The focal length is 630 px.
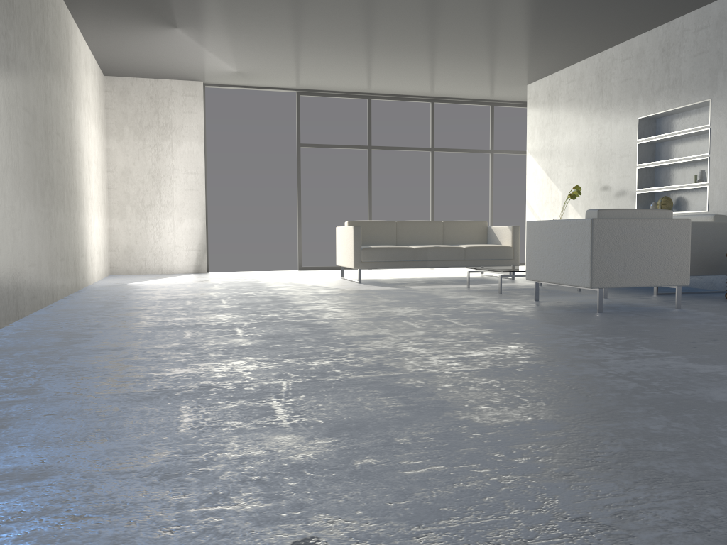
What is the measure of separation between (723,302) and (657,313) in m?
0.94

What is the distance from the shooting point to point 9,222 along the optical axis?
3.61m

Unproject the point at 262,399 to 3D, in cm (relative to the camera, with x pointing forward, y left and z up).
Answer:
(191, 31, -39)

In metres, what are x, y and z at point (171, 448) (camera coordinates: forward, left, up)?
(1.47, 0.45, -0.41)

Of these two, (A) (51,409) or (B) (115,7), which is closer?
(A) (51,409)

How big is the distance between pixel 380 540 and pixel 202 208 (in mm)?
7669

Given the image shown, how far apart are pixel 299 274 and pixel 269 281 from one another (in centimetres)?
109

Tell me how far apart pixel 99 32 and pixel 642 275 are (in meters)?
5.45

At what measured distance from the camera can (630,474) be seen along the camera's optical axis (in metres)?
1.30

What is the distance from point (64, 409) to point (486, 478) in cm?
123

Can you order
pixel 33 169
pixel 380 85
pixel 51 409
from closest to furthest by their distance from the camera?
1. pixel 51 409
2. pixel 33 169
3. pixel 380 85

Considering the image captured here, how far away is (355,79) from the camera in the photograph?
26.6ft

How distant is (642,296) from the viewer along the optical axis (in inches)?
195

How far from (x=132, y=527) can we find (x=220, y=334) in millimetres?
2121

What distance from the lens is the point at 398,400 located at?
189 cm

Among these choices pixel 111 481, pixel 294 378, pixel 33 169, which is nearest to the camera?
pixel 111 481

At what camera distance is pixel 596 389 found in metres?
2.01

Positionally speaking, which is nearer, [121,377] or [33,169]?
[121,377]

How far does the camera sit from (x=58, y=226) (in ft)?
16.2

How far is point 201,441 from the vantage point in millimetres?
1523

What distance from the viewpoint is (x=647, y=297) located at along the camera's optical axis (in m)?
4.88

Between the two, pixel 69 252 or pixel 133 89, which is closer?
pixel 69 252

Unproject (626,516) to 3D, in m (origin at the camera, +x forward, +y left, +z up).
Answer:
(1.11, -0.46, -0.43)
